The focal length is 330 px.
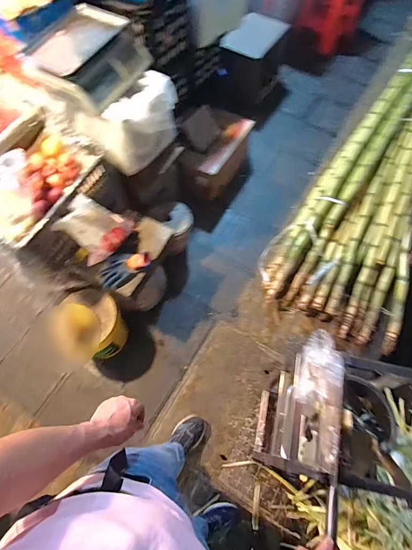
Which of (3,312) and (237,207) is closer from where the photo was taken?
(3,312)

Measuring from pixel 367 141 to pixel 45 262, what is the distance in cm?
194.9

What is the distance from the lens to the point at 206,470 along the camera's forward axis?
134.4 centimetres

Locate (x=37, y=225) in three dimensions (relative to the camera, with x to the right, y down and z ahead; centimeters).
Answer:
(-59.9, -17.8, 117.9)

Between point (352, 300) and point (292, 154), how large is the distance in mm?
1160

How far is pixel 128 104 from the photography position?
1.228 m

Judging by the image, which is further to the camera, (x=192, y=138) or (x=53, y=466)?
(x=192, y=138)

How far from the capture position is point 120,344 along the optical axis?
1.479 meters

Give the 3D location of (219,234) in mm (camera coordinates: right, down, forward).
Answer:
(76, -225, 1831)

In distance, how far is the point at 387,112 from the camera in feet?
7.110

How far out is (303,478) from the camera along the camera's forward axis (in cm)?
130.1

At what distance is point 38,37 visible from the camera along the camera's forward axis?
125.1cm

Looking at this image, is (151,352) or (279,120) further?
(279,120)

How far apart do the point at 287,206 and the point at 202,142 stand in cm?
72.8

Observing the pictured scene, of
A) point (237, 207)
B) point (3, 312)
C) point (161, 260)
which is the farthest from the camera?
point (237, 207)

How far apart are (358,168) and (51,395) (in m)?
2.017

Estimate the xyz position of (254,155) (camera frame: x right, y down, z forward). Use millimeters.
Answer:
(323, -794, 2183)

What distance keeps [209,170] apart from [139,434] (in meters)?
1.298

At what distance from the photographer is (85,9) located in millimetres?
1233

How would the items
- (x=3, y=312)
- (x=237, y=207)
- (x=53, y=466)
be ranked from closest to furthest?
(x=53, y=466), (x=3, y=312), (x=237, y=207)

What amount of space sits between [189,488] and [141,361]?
0.569 m

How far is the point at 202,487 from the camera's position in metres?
1.311

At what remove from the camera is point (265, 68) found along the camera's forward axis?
2.097 m
